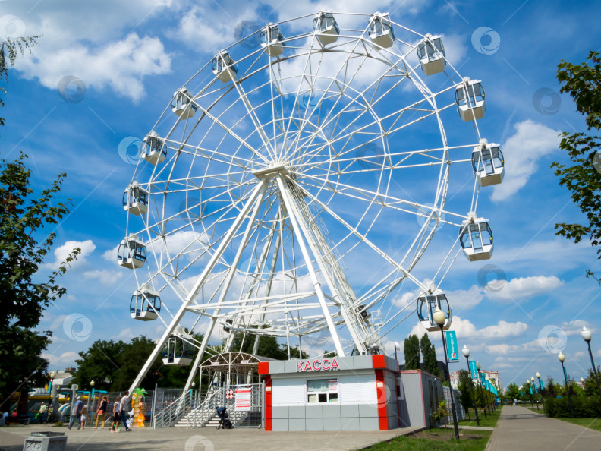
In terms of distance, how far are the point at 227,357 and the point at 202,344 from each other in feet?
8.88

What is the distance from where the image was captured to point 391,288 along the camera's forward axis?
2212 centimetres

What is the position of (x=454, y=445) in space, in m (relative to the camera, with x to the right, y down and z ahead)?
(4.52, 6.47, 13.51)

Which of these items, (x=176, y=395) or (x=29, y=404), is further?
(x=29, y=404)

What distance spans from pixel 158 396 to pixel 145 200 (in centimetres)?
1123

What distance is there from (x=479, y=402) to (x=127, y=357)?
4464 cm

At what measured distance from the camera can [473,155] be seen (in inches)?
839

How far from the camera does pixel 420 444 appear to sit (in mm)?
13086

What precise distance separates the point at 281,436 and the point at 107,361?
5471 centimetres

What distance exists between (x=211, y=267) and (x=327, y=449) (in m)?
14.8

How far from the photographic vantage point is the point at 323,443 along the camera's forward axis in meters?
13.6

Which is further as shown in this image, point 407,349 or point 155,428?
point 407,349

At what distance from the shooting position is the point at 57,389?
54.1 m

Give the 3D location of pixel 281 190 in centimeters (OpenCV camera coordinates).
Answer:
(-100, -190, 2465)

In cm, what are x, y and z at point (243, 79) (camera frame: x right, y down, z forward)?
(-348, -886, 2776)

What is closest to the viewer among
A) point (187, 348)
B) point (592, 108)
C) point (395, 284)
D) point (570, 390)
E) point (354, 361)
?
point (592, 108)

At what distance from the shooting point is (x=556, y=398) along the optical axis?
33.1 meters

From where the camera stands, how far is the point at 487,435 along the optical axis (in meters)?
18.5

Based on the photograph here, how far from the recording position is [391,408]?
18.9m

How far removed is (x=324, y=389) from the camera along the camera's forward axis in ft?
63.1

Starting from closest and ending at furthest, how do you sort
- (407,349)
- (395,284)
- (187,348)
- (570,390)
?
(395,284), (187,348), (570,390), (407,349)

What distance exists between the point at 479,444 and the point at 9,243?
14.3 meters
